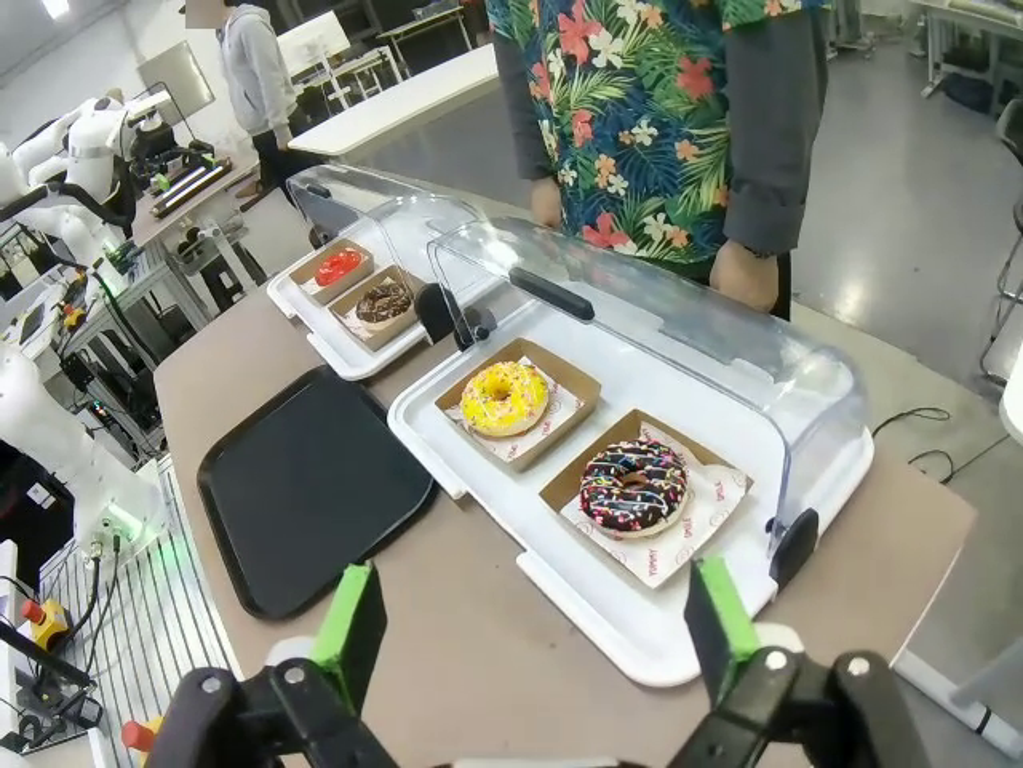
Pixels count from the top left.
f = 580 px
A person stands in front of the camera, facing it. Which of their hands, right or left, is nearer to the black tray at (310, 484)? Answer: right
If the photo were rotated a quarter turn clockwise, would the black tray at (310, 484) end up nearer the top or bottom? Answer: top
